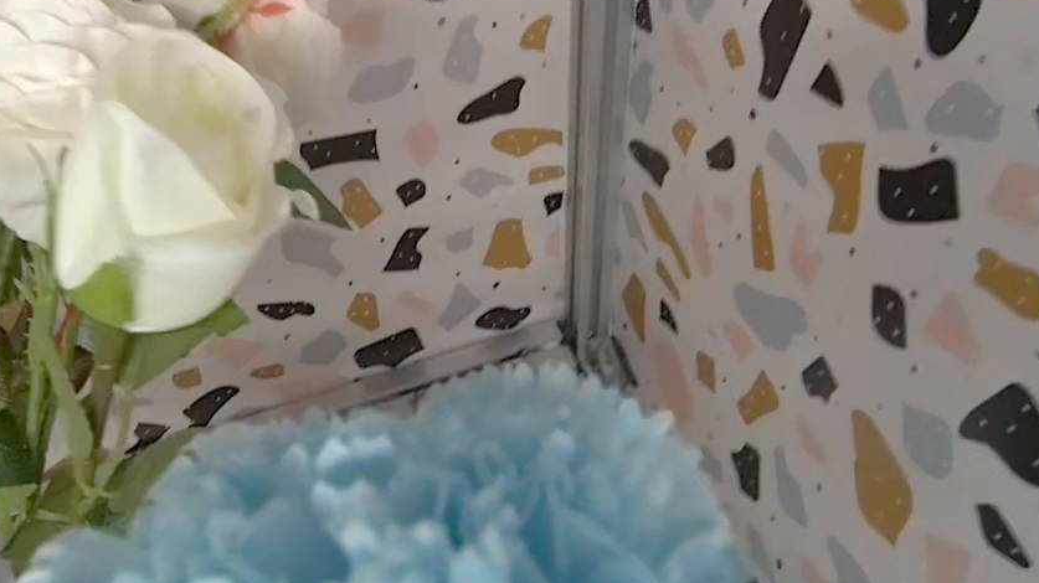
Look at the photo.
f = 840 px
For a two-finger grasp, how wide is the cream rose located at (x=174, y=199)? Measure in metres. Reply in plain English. Close to 0.040m.
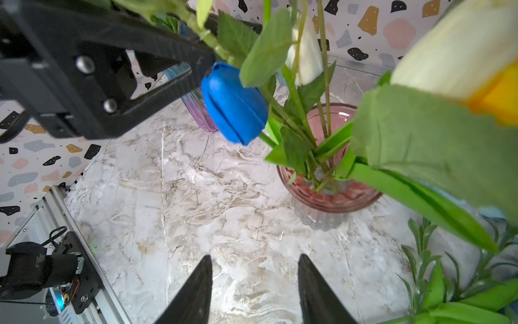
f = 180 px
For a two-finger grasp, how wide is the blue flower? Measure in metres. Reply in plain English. Close to 0.025m.
